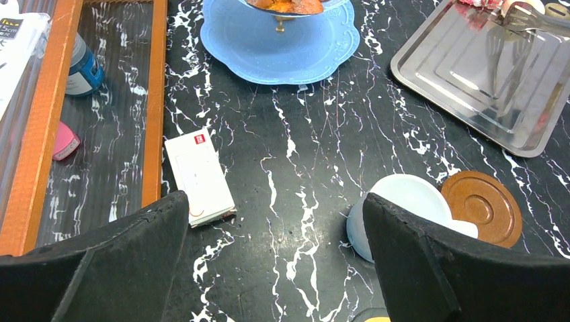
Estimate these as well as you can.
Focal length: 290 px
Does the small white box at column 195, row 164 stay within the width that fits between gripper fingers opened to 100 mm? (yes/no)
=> Yes
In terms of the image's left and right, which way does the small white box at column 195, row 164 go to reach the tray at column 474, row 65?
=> Right
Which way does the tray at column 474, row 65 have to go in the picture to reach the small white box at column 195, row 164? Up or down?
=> Down
